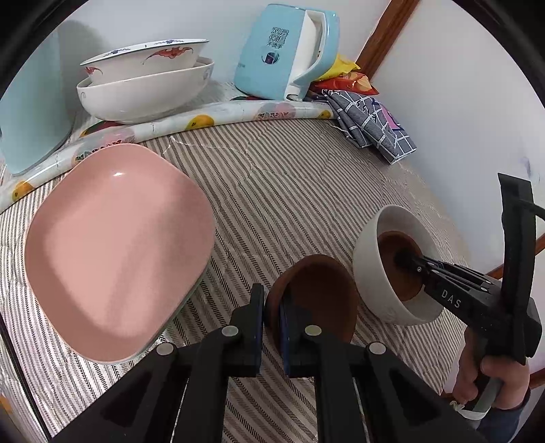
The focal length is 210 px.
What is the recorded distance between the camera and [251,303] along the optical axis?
3.88 inches

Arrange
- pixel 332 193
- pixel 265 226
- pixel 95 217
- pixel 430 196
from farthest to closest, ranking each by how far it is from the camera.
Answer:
1. pixel 430 196
2. pixel 332 193
3. pixel 265 226
4. pixel 95 217

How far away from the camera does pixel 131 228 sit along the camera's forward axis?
0.14 meters

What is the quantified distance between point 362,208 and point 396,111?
21.50 inches

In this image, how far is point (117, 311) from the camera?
4.35 inches

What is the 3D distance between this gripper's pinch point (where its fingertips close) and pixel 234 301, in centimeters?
3.8

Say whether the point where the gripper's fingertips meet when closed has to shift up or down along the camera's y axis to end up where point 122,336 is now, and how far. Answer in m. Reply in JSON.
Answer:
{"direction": "down", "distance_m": 0.032}

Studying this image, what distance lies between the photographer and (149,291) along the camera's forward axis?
12.4 centimetres

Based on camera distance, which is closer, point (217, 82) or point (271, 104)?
point (271, 104)

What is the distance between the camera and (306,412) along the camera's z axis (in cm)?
12.2

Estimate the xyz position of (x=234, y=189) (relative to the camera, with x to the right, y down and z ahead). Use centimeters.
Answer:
(-3.5, -4.8, 20.5)

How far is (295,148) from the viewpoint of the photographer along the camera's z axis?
275mm

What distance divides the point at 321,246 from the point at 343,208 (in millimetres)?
72

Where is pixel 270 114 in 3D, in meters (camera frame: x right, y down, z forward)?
(0.002, -0.183, 0.276)

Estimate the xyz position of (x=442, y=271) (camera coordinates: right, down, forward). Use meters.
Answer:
(0.150, 0.030, 0.133)

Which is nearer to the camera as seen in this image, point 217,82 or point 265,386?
point 265,386

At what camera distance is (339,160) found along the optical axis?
301 millimetres

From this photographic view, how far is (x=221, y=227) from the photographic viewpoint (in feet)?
0.59

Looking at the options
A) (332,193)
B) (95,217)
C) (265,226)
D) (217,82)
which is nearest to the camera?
(95,217)

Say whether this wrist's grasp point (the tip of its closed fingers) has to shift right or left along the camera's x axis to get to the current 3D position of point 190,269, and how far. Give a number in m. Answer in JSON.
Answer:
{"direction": "left", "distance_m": 0.048}

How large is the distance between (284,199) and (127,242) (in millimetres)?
156

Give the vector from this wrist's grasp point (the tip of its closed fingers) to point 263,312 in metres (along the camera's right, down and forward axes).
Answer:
(-0.003, 0.004, -0.028)

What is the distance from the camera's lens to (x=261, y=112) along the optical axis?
265 millimetres

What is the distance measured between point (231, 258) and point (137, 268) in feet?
0.25

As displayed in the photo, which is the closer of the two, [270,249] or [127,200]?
[127,200]

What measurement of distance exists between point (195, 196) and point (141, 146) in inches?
2.62

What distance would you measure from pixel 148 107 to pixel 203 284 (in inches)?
7.75
